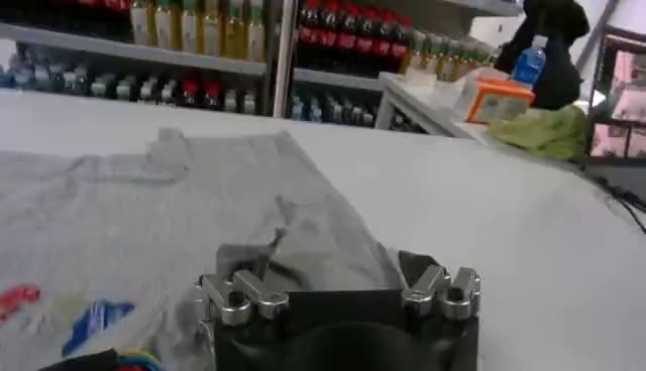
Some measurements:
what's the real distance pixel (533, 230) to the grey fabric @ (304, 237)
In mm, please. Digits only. 276
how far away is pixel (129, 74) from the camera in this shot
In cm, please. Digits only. 129.1
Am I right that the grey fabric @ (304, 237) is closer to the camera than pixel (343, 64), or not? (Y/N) Y
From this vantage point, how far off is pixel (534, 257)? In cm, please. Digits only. 33.7
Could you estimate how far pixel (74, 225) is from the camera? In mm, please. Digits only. 253
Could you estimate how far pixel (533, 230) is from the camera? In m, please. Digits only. 0.384
